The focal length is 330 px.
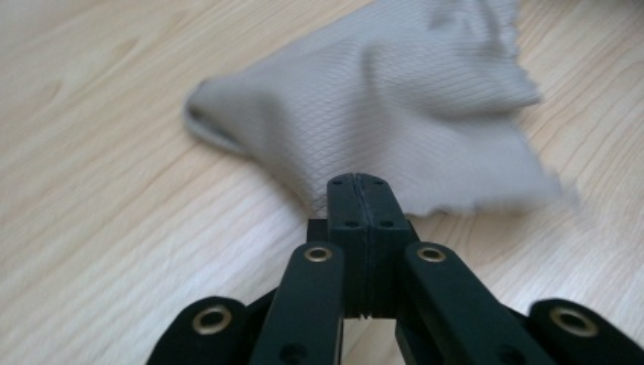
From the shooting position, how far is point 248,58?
0.191m

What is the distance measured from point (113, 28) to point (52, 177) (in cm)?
11.0

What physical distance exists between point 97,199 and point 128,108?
0.178ft

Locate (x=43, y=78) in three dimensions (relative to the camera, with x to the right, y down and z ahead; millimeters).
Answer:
(-164, -61, 192)

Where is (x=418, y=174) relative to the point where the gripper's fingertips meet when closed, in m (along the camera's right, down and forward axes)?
(0.029, -0.011, 0.019)

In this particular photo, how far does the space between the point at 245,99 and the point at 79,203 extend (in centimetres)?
9.1

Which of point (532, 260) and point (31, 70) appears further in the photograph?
point (31, 70)

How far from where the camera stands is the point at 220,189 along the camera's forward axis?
15.2 centimetres

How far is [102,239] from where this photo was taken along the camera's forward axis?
143 mm

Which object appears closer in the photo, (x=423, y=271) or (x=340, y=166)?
(x=423, y=271)

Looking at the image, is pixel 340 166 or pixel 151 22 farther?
pixel 151 22

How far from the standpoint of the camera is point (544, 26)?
0.627 feet

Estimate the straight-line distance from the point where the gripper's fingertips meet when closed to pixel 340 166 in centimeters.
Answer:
1.8

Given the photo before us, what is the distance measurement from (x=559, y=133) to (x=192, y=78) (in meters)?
0.193

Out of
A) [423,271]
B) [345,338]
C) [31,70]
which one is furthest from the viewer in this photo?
[31,70]

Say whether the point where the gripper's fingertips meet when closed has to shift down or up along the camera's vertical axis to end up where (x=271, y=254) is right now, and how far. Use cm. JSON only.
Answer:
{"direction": "down", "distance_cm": 2.2}

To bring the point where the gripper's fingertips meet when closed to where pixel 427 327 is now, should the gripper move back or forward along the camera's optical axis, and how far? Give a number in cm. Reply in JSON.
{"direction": "back", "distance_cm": 5.2}

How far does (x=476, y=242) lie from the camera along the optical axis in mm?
134

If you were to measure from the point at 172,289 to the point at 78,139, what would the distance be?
0.101 meters

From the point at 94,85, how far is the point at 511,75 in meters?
0.225

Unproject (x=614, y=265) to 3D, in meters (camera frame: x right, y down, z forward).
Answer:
(0.114, 0.032, 0.127)

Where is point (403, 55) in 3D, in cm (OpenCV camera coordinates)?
(3.9, -6.1, 15.7)

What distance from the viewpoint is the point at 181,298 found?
0.130m

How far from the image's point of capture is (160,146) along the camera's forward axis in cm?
16.5

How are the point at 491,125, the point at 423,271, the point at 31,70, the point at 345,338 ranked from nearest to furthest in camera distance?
the point at 423,271 → the point at 345,338 → the point at 491,125 → the point at 31,70

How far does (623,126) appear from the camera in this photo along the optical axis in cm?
15.6

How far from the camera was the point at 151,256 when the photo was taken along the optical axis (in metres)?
0.138
